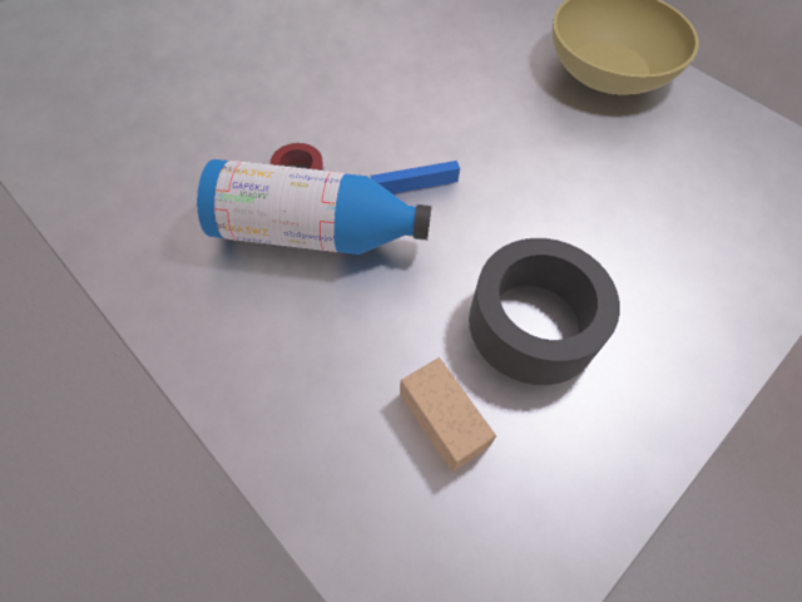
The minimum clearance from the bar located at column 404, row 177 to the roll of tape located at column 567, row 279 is 0.11 m.
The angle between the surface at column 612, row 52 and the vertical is 90°.
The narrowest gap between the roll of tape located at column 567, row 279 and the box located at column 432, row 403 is 0.04 m.
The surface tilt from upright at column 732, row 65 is 0°.
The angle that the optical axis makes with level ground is 60°.
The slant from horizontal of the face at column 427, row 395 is 0°.
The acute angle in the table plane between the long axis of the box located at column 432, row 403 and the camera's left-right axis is 57°.
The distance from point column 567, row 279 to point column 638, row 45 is 0.37 m.
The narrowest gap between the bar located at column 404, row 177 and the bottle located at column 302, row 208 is 0.02 m.
